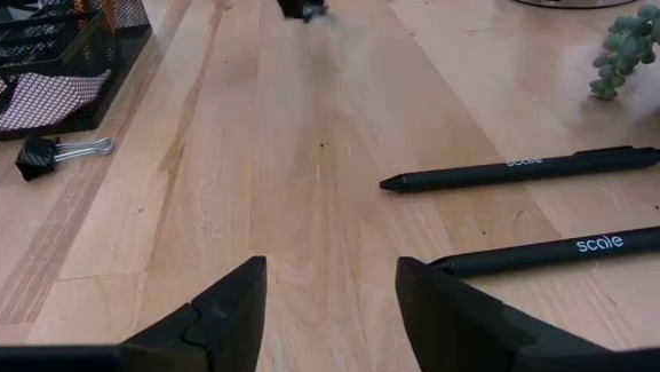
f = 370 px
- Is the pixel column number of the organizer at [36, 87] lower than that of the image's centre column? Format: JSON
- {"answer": "yes"}
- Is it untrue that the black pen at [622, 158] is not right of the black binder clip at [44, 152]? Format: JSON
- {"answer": "yes"}
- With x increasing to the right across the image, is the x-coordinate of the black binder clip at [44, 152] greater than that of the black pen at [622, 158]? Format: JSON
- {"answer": "no"}
